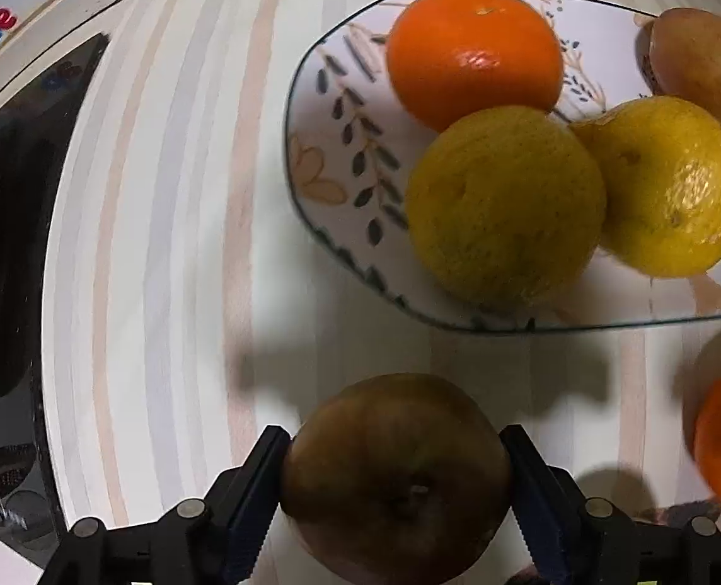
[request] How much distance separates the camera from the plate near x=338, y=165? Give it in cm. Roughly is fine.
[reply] Measured from the camera, the plate near x=338, y=165 is 14 cm away.
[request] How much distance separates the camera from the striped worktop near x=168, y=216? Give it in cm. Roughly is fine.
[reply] Measured from the camera, the striped worktop near x=168, y=216 is 17 cm away.
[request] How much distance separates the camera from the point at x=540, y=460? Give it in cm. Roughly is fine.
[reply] Measured from the camera, the point at x=540, y=460 is 9 cm away.
